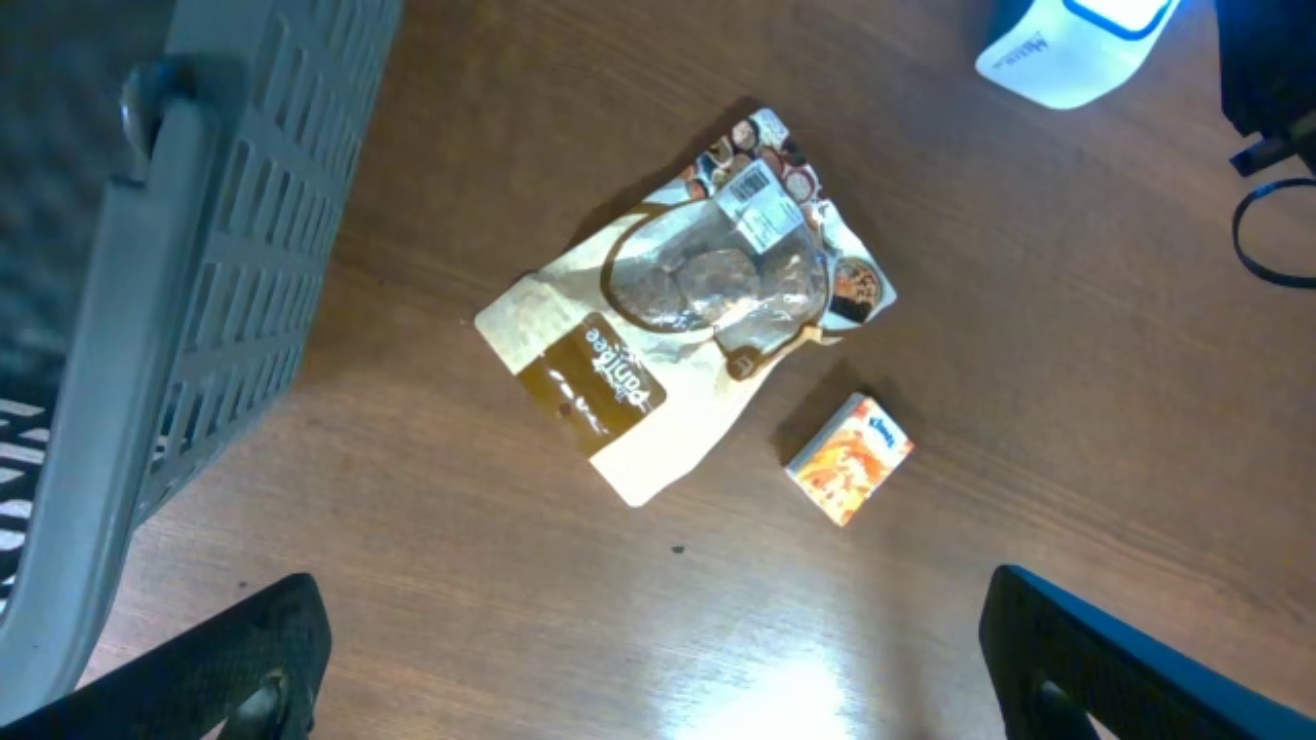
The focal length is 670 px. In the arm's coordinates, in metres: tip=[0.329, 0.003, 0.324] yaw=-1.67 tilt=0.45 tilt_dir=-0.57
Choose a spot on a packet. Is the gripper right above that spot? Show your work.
Packet: pixel (642, 336)
Where the gripper would land: (547, 394)
Offset right in the picture: about 0.057 m
Offset up in the picture: about 0.036 m
Picture right, in the arm's axes = (cos(yaw), sin(yaw)) = (cos(-1.67), sin(-1.67)) = (-0.099, -0.995)
Picture up, in the arm's axes = (-sin(yaw), cos(yaw)) = (0.995, -0.099)
Move = offset right * picture right + offset up * picture up = 0.057 * (-0.099, -0.995) + 0.036 * (0.995, -0.099) = (0.030, -0.060) m
New position = tip + move = (0.329, 0.003) + (0.030, -0.060) = (0.359, -0.057) m
Length of the move = sqrt(0.030^2 + (-0.060)^2) = 0.067 m
Lined up (within 0.02 m)? 0.067 >= 0.02, so no
